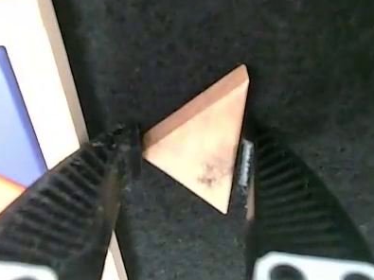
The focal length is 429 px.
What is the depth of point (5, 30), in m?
0.09
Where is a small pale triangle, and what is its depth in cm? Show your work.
Pixel: (201, 135)
Opposite edges: (156, 124), (240, 140)
Apparent span = sqrt((240 - 156)**2 + (140 - 124)**2) = 86 px
Real span ~ 2.2 cm
Depth = focal length * real span / apparent span = 429 * 2.2 / 86 = 11.0 cm
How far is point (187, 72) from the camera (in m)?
0.10
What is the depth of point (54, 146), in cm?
10.7
